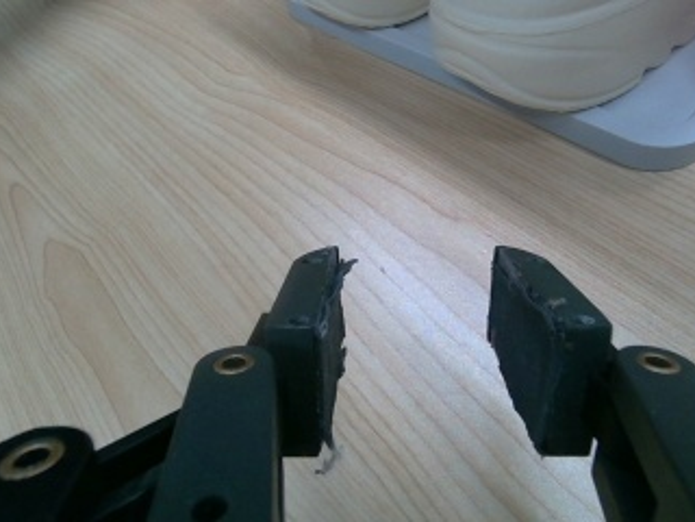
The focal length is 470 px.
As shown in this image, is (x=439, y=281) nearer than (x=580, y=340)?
No

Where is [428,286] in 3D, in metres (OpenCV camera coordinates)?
(0.029, 0.009, 0.167)

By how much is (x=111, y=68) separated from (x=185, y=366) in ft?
0.724

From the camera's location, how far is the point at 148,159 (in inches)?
9.76

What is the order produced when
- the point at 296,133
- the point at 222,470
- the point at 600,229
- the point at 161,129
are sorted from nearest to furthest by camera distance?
the point at 222,470, the point at 600,229, the point at 296,133, the point at 161,129

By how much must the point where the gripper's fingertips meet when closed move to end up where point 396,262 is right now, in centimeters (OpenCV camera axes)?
(0.2, -0.6, 6.4)

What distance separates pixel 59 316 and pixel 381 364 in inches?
5.67

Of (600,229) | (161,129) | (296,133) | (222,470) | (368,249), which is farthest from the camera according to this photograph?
(161,129)

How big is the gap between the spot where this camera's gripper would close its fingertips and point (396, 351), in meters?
0.053

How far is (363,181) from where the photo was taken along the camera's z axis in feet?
0.657

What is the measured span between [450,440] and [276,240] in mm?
104

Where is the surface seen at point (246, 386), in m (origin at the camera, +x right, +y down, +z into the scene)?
(-0.014, 0.018, 0.067)

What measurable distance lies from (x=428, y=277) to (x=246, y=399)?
11.3 cm

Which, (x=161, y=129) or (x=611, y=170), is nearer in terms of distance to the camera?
(x=611, y=170)

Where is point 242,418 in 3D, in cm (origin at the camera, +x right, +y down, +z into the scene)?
(-1.3, 2.0, 6.2)

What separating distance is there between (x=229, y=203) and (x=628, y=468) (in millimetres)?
186

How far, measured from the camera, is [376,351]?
16.1cm

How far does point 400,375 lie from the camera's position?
15.4cm

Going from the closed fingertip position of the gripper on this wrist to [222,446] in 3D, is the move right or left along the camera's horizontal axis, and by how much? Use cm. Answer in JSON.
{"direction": "left", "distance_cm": 3.1}

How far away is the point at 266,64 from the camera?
0.263m

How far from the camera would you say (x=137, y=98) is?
11.00 inches

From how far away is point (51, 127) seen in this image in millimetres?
289

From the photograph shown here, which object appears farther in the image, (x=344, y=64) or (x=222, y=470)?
(x=344, y=64)

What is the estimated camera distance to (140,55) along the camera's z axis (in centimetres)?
30.3

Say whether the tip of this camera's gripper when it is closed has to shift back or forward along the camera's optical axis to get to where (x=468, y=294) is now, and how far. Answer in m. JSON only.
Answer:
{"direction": "forward", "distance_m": 0.050}

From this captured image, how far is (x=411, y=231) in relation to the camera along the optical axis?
0.594 feet

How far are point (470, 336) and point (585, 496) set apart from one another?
0.055 metres
